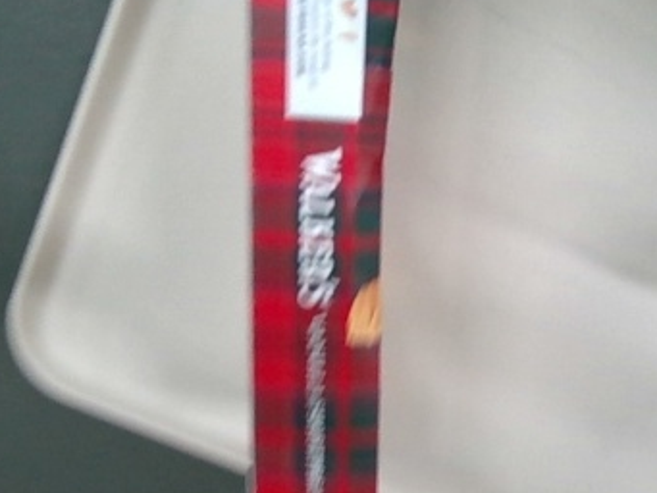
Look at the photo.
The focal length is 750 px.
From where this photo was taken, how far away is the cream tray at (617, 351)? No need to be exact.
0.32 meters
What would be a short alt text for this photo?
Red tartan Walker's package over a cream tray
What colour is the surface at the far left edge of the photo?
Dark grey
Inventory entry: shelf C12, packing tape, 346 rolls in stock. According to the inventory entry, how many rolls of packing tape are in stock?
There are 346 rolls of packing tape in stock.
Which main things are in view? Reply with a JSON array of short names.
["red tartan package", "cream tray", "dark grey surface"]
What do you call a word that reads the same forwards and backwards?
A word that reads the same in both directions is called a palindrome.
